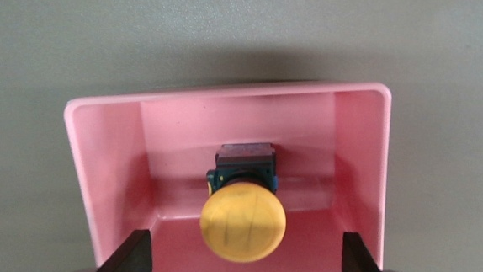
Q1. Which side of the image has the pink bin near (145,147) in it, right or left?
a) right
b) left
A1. b) left

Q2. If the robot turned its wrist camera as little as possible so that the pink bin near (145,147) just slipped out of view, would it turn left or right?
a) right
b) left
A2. a) right

